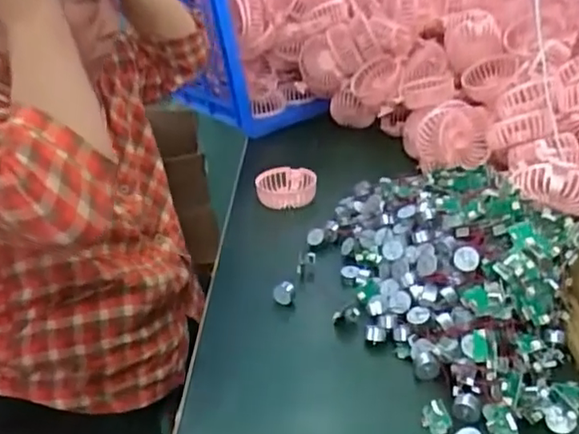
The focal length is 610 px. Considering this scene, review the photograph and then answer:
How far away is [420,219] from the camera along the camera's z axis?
0.704 metres

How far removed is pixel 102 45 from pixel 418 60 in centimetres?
55.3

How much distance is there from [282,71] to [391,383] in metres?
0.746

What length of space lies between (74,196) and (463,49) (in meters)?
0.729

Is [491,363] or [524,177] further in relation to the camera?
[524,177]

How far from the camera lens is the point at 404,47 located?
103.9cm

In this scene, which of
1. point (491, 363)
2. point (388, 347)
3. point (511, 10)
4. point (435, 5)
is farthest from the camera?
point (435, 5)

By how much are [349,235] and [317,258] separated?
0.050 metres

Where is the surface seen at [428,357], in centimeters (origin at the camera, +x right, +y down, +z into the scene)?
(13.1, 13.3, 56.2)

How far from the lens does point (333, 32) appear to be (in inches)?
42.38

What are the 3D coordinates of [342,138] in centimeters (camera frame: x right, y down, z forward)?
(9.8, -14.3, 114.1)

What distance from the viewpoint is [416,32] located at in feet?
3.381

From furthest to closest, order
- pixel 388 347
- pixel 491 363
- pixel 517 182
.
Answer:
pixel 517 182, pixel 388 347, pixel 491 363

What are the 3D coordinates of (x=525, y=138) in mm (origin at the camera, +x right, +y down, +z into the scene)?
(311, -102, 809)

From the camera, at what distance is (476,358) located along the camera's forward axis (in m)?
0.553

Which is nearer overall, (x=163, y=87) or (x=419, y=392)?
(x=419, y=392)

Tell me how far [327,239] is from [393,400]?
10.66 inches

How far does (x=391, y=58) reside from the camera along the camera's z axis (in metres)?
1.061

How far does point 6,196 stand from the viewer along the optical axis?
55.0cm

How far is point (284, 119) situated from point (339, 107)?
13.9cm

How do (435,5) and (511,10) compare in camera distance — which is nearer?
(511,10)

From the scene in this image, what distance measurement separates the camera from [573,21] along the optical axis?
3.061 feet

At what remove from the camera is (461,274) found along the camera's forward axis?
0.601 metres
